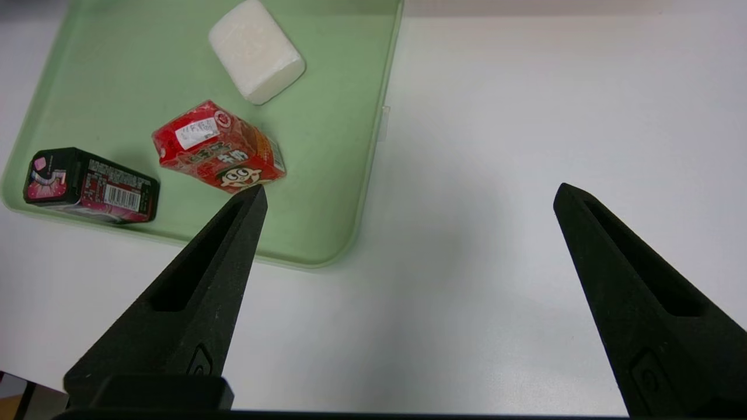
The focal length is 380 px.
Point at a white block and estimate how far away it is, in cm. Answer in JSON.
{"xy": [258, 54], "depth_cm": 31.9}
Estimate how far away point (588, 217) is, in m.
0.096
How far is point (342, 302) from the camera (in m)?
0.283
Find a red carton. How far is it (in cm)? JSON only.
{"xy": [213, 147], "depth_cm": 24.1}
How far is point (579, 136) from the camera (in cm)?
27.1
